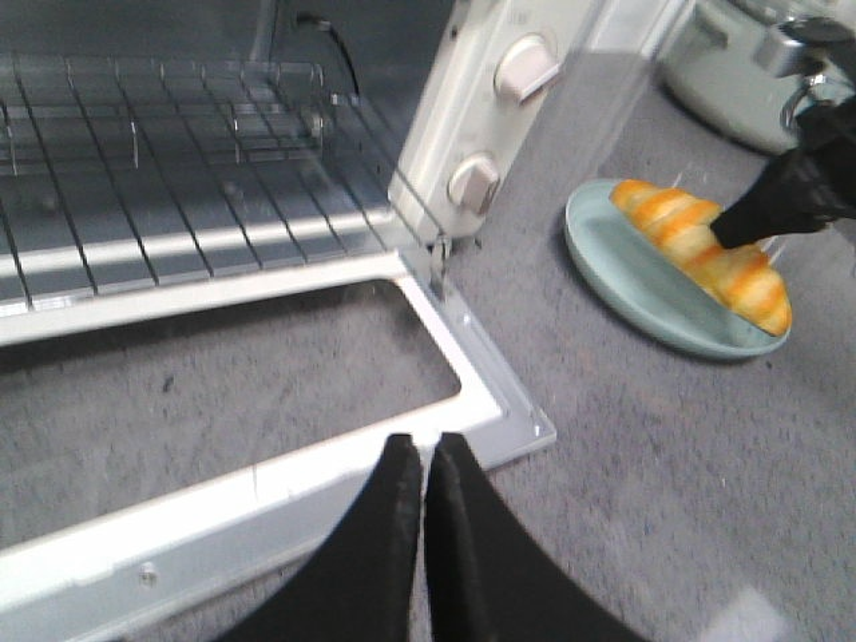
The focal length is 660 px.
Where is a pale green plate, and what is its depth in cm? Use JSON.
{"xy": [617, 260], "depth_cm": 52.8}
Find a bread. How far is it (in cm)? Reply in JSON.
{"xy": [738, 277], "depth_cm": 45.9}
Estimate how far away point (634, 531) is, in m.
0.354
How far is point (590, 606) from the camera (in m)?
0.067
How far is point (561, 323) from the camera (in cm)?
46.0
